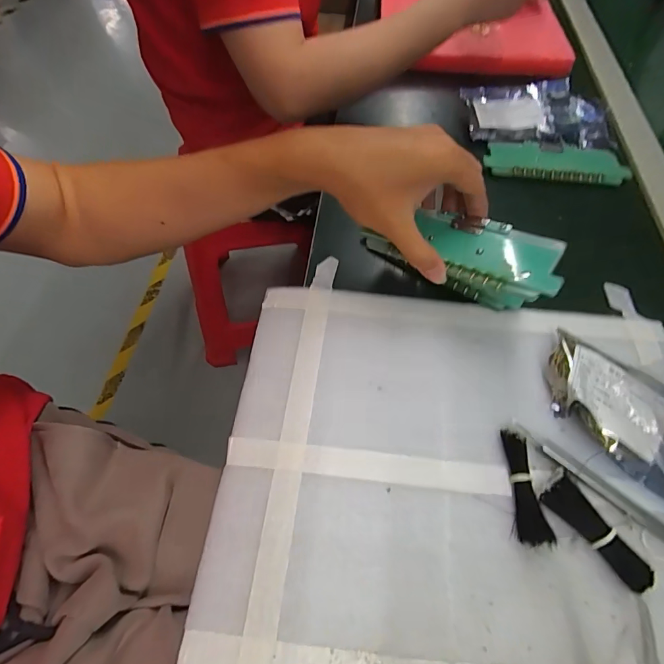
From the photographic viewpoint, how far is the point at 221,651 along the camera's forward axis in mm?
225

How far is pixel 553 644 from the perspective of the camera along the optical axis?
0.745 ft

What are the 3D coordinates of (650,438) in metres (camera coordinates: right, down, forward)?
(0.217, 0.073, 0.276)

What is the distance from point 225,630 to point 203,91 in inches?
25.55

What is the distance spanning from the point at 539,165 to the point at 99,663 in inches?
23.91

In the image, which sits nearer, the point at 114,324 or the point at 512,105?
the point at 512,105

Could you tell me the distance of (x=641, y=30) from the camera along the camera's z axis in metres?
1.02

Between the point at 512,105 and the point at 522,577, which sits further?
the point at 512,105

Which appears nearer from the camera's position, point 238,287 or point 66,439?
point 66,439

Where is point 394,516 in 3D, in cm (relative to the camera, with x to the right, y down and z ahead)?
(4.0, 11.8, 26.1)

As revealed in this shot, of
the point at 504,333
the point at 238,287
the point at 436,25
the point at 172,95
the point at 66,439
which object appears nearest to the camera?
the point at 504,333

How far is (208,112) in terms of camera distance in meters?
0.63

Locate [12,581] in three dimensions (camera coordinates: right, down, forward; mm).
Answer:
(-254, 198, 321)

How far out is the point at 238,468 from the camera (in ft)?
0.92

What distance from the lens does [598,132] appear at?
0.48 meters

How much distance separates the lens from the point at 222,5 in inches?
15.88

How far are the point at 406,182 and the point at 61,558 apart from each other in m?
0.41

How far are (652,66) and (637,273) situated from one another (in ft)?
3.61

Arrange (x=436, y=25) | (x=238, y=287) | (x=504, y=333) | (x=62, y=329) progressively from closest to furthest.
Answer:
1. (x=504, y=333)
2. (x=436, y=25)
3. (x=62, y=329)
4. (x=238, y=287)

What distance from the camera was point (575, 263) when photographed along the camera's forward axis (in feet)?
1.42

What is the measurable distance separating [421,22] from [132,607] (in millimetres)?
639

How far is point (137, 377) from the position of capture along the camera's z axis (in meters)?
1.16

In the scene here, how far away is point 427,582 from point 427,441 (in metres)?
0.09
